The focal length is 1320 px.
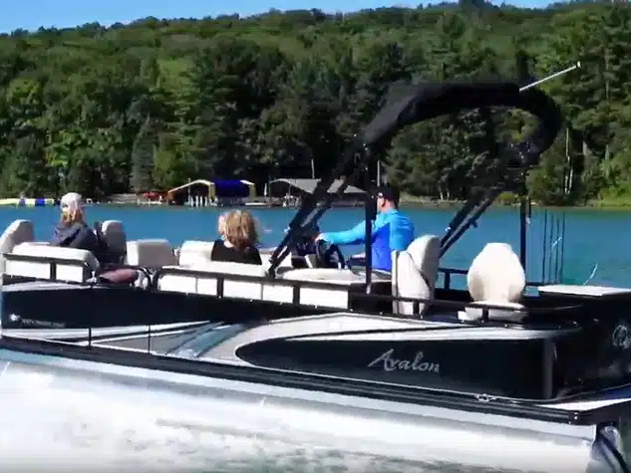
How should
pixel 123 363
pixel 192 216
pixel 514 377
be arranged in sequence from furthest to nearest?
pixel 192 216 → pixel 123 363 → pixel 514 377

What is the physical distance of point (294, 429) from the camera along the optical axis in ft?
30.3

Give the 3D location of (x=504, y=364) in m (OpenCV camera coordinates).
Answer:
(1.20, 0.82, 8.37)

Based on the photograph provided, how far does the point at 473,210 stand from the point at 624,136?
64871 mm

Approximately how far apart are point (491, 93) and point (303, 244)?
200cm

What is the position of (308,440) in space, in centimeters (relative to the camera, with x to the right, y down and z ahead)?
(-5, 143, 923)

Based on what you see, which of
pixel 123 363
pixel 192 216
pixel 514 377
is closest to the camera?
pixel 514 377

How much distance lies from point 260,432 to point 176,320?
3.50ft

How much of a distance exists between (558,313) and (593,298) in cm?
37

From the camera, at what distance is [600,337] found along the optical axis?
28.3 feet

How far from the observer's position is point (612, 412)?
8.18 m

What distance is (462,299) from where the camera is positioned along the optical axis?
33.0 feet

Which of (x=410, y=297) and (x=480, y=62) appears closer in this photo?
(x=410, y=297)

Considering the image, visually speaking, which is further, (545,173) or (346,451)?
(545,173)

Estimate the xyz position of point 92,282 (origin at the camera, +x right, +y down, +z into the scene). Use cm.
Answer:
(-173, 35, 1026)

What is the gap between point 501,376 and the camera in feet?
27.5

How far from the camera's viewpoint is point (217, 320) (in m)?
9.57

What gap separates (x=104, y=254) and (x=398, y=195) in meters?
2.61

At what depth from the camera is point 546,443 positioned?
8.22 m

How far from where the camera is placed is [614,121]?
242 ft

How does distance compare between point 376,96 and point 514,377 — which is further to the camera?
point 376,96

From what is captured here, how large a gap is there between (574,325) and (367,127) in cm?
190

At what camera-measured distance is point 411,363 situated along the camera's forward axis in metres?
8.69
